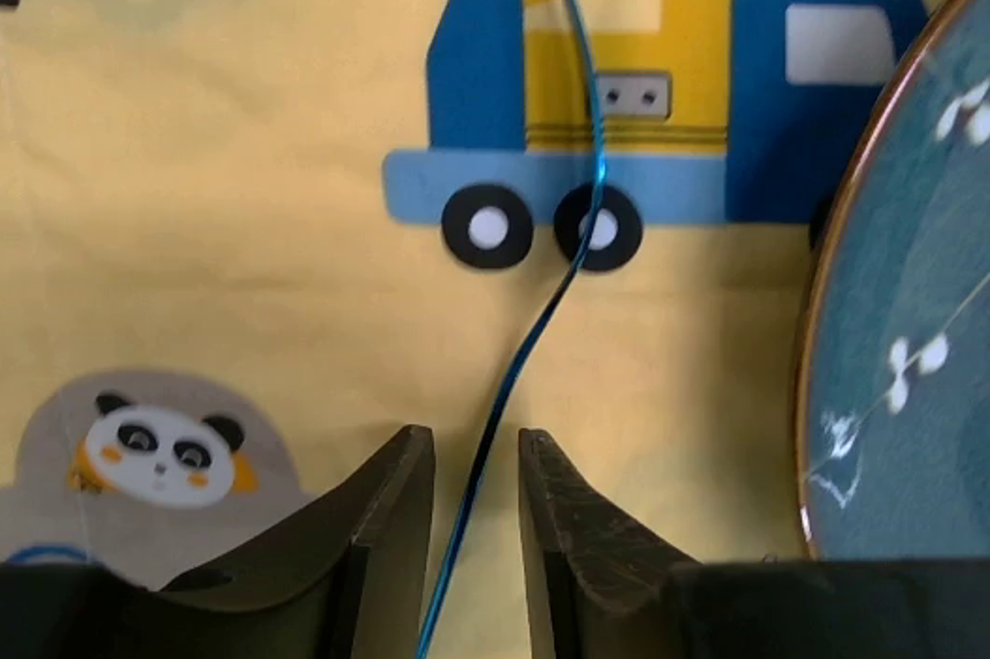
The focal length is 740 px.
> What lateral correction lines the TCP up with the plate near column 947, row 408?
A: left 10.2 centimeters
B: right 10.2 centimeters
B
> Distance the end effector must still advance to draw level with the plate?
0.9 centimeters
